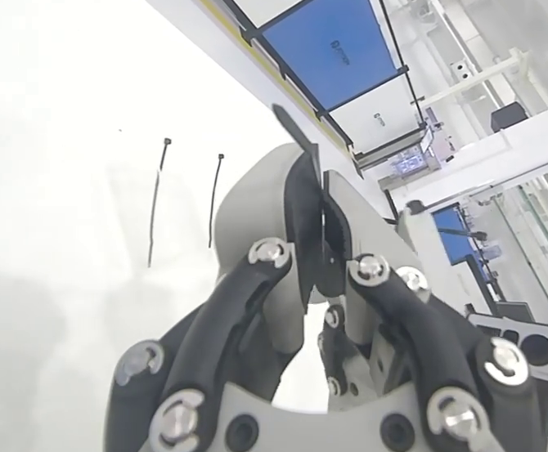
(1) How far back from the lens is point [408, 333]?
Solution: Around 3.1 inches.
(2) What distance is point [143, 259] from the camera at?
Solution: Around 11.5 inches.
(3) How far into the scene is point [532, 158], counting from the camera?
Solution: Around 96.0 inches.
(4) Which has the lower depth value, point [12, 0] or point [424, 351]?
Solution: Point [424, 351].
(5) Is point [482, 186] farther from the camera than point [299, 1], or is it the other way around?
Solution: Point [482, 186].
